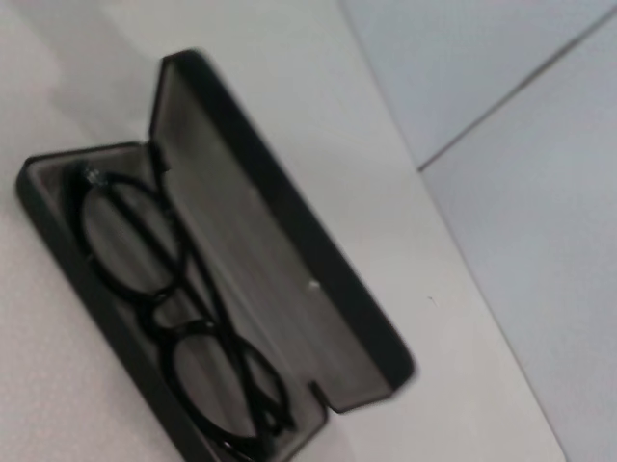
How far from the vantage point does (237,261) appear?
10.08 inches

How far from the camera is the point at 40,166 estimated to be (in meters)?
0.230

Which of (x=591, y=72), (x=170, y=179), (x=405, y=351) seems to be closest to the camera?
(x=405, y=351)

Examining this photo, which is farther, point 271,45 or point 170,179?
point 271,45

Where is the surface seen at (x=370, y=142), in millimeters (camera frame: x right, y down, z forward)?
(46, -74, 479)

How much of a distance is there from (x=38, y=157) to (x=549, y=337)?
0.355 metres

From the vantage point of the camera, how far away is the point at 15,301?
211mm

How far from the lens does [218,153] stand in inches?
8.86

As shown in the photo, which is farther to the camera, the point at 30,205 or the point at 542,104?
the point at 542,104

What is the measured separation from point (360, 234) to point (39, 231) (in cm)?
21.8

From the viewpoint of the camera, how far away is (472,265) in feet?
1.534

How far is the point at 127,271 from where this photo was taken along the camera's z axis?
0.782 feet

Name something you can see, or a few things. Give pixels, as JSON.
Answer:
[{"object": "glasses", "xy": [178, 319]}]

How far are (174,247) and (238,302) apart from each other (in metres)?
0.038

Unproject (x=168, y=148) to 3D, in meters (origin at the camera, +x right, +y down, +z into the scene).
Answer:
(-0.066, -0.038, 0.263)

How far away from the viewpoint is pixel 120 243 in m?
0.241

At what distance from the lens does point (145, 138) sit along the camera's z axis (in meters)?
0.299

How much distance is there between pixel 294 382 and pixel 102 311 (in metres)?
0.090
